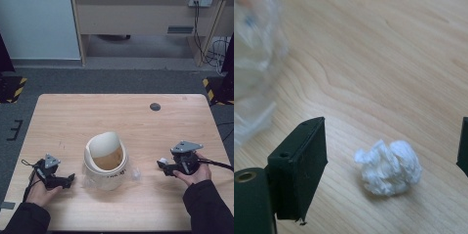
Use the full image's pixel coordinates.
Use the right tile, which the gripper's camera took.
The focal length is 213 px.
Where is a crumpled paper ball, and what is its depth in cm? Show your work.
Position in the image: (389, 167)
Edge pixels: (361, 177), (417, 157)
Size in the image = sqrt((417 - 361)**2 + (177 - 157)**2) = 59 px
Real size ~ 4.0 cm
Depth = focal length * real size / size in the image = 213 * 4.0 / 59 = 14.4 cm
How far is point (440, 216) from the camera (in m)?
0.148
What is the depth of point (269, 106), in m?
0.164
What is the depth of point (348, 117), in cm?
18.5
